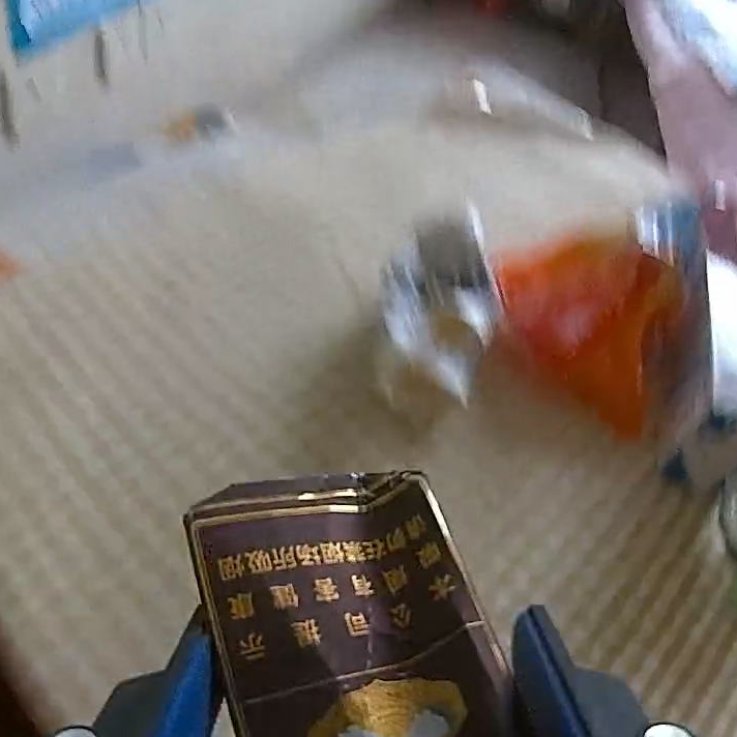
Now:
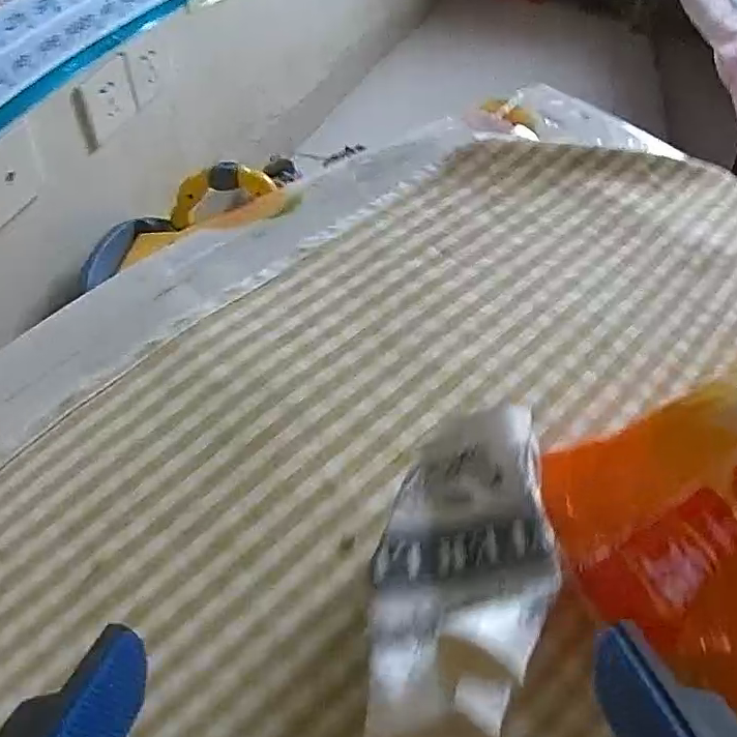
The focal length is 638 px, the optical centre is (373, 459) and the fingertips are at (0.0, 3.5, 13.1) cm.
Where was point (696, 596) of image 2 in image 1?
[587, 334]
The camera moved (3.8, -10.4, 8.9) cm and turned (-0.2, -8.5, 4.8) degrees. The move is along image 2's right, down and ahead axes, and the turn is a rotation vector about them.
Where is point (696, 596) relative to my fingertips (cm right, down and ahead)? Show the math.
Same point in image 1: (587, 334)
Lens distortion: too large to triangulate
Depth by eye ≈ 16.0 cm
Right of the camera ≈ 9.1 cm
Down from the camera ≈ 3.9 cm
Offset = (right, down, depth) − fingertips = (9.1, 3.9, 16.0) − (0.0, 3.5, 13.1) = (9.1, 0.4, 2.9) cm
Between the fingers? no
